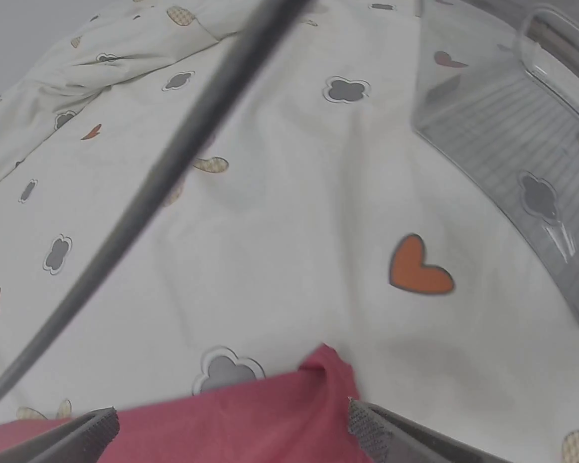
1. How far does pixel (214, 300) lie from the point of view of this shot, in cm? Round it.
Maybe 16 cm.
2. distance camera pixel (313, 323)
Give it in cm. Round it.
Pixel (313, 323) sits about 14 cm away.
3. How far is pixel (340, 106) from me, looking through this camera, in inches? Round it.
Roughly 9 in.
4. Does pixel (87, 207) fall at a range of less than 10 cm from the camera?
no
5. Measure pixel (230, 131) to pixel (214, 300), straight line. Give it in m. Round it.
~0.16 m
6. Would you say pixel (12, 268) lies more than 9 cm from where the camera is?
yes
